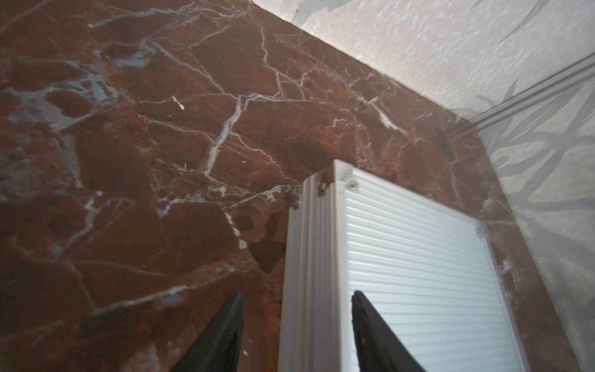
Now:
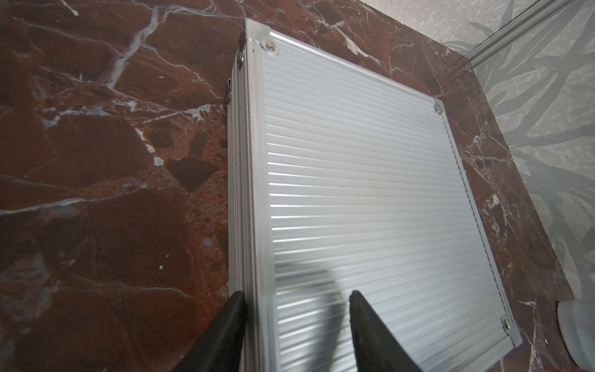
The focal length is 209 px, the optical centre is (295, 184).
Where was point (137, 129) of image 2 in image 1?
[226, 214]
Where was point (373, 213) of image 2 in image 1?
[437, 313]
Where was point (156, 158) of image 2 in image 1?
[241, 241]
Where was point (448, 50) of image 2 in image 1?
[457, 118]
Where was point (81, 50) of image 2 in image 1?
[185, 140]
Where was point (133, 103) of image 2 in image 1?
[223, 188]
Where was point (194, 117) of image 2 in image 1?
[269, 198]
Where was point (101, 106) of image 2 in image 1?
[199, 193]
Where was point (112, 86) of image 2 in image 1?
[207, 174]
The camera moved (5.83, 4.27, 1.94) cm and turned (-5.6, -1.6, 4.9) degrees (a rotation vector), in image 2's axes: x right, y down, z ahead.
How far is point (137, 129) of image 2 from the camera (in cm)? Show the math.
Match in image 1: (226, 214)
Lens distortion: small
With the camera's turn undone = (226, 214) rotated by (5.6, 1.6, -4.9) degrees = (235, 199)
Shift in x = 235 - 137 = 98 px
Pixels from centre = 235 - 295 = -60 px
Depth = (focal length * move right - pixels from centre * move ahead) / shift = (209 * 5.83 - (-60) * 1.94) / 98 = (1218.47 - (-116.4)) / 98 = 1334.87 / 98 = 13.6 cm
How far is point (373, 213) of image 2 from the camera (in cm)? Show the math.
Match in image 1: (437, 313)
Lens distortion: small, but non-square pixels can throw off triangulation
Depth ≈ 12.4 cm
